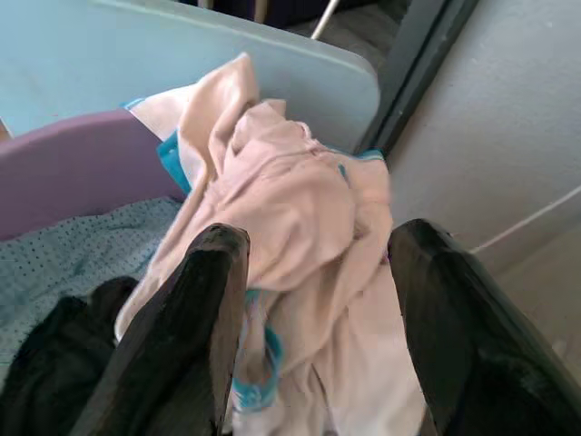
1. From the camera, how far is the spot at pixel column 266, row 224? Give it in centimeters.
18 centimeters or so.
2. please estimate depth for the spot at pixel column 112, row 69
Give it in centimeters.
The depth is 30 centimeters.
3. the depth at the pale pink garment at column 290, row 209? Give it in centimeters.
Roughly 19 centimeters from the viewpoint.
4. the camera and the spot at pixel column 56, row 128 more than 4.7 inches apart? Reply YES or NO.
YES
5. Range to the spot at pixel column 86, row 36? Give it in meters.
Close to 0.29 meters.
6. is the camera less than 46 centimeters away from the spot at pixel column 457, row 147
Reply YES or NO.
NO
